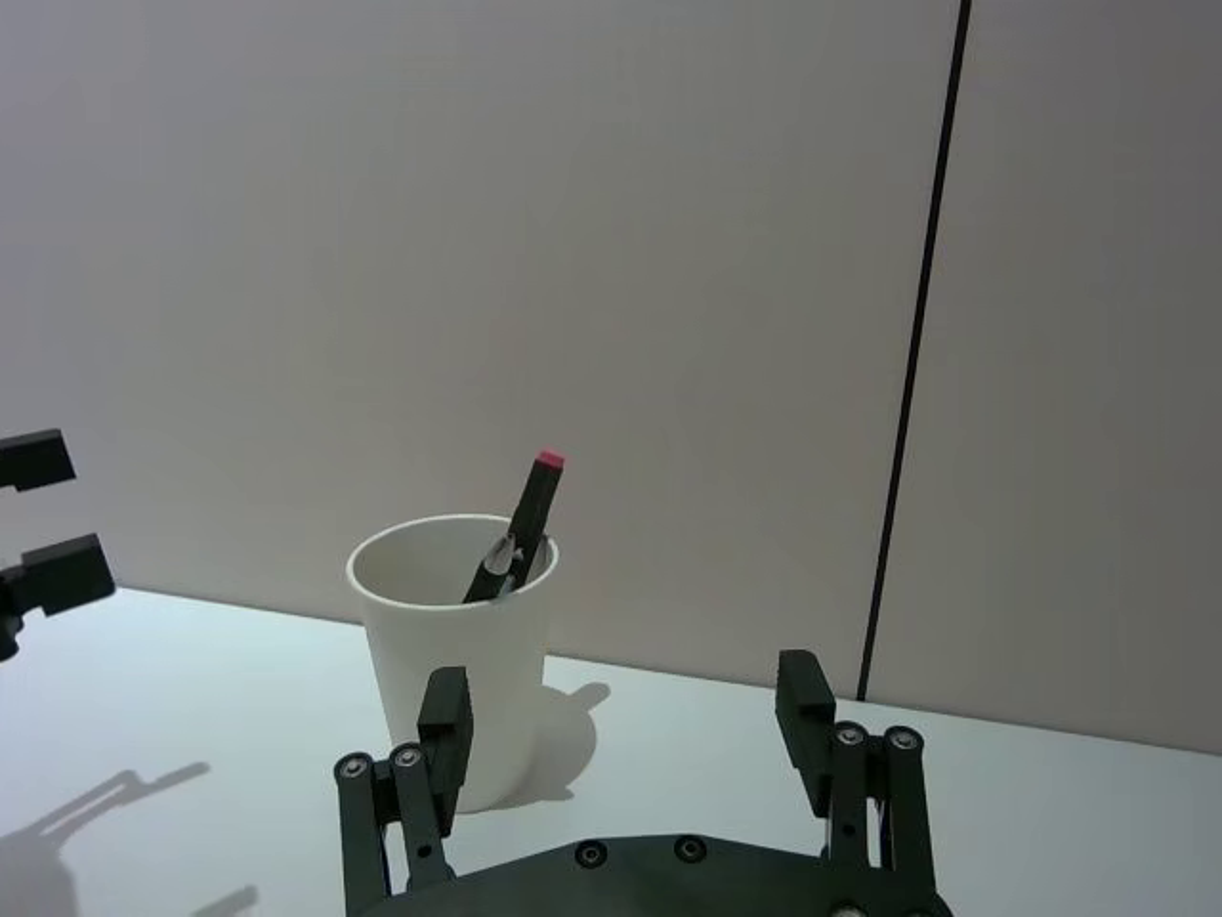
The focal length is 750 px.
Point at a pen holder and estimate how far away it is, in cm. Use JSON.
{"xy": [409, 574], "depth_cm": 34.8}
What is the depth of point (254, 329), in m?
0.423
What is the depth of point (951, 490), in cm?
36.0
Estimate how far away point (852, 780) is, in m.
0.137
